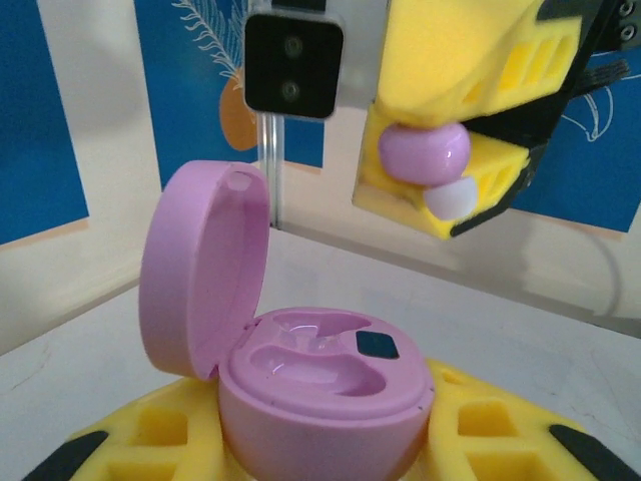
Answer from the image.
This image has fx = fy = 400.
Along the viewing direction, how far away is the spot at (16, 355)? 48.2 centimeters
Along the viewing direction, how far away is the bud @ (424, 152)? 8.5 centimeters
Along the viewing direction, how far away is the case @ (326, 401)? 5.8 centimeters
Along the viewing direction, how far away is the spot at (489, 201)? 12.6 centimeters
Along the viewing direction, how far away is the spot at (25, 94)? 45.4 centimeters
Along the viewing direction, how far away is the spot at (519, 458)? 5.6 centimeters
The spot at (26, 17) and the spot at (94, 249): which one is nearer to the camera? the spot at (26, 17)
